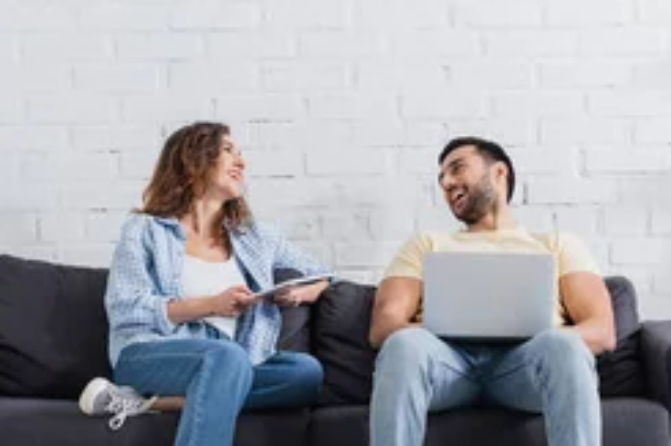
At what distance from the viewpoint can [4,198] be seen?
4955 mm

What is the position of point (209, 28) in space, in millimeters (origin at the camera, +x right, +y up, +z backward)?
(-360, 557, -4962)

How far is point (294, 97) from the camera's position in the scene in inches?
195

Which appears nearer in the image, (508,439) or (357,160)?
(508,439)

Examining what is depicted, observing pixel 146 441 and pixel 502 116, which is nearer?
pixel 146 441

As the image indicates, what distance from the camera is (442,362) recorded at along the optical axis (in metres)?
3.88

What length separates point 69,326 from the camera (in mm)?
4382

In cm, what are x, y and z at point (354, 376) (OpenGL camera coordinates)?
(5, -39, -436)

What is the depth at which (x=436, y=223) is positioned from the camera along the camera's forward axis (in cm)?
494

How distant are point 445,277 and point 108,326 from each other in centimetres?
97

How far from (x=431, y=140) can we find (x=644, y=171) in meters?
0.62

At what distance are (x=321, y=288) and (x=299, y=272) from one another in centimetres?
15

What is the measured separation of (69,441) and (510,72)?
5.81 ft

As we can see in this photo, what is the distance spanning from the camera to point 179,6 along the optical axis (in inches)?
195

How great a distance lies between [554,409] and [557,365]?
9 centimetres

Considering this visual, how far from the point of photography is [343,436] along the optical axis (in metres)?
3.93

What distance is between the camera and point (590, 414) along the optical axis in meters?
3.69

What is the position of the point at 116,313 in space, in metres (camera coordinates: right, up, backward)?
(-0.52, -0.22, -4.14)

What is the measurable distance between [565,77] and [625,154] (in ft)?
0.92

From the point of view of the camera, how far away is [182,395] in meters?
3.96
